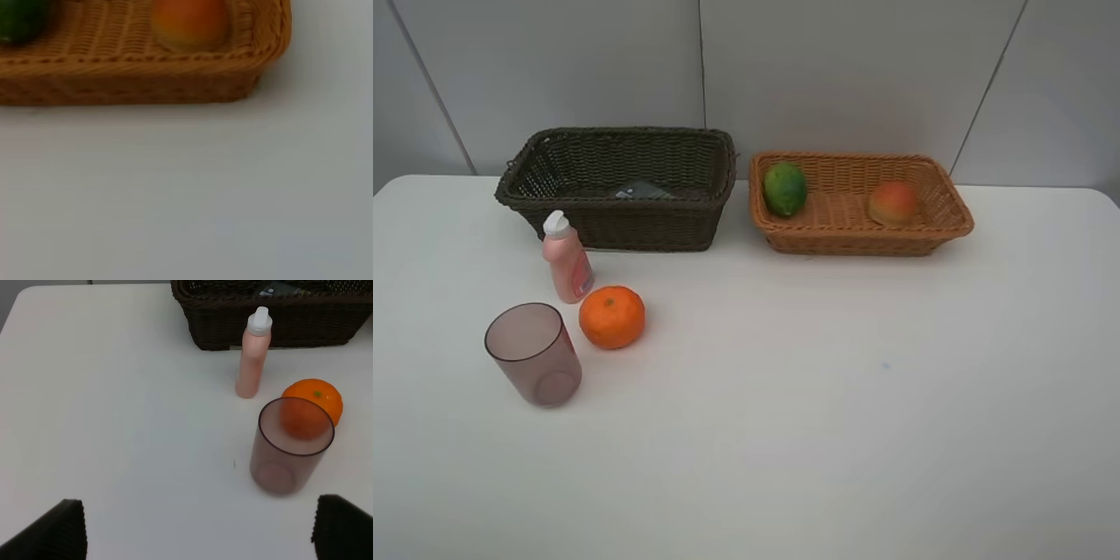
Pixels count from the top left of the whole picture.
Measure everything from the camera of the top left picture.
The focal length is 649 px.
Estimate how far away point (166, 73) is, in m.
0.482
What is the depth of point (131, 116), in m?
0.537
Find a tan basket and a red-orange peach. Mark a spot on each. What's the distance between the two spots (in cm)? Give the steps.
Tan basket: at (102, 79), depth: about 50.4 cm
Red-orange peach: at (189, 13), depth: about 54.4 cm
Difference across the image: about 8.6 cm
Depth difference = 54.4 - 50.4 = 4.0 cm
Total distance = sqrt(difference across the image^2 + depth difference^2) = sqrt(8.6^2 + 4.0^2) = 9.5 cm
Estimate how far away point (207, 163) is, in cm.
49.8
